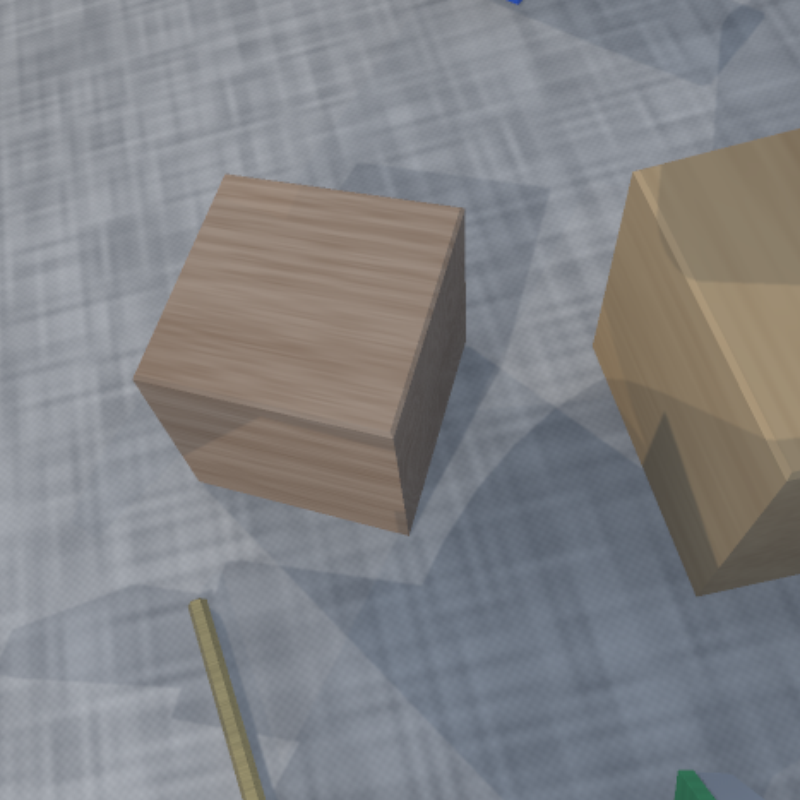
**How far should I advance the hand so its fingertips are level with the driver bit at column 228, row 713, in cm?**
The driver bit at column 228, row 713 is 1.5cm ahead.

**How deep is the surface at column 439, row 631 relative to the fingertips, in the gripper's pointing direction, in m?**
Looks like 0.020m.

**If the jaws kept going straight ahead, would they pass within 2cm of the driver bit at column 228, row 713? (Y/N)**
Y.

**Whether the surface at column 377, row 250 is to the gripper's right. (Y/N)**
Y.

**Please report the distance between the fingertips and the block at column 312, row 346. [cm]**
That's about 5.7cm.

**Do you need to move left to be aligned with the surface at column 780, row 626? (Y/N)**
N.

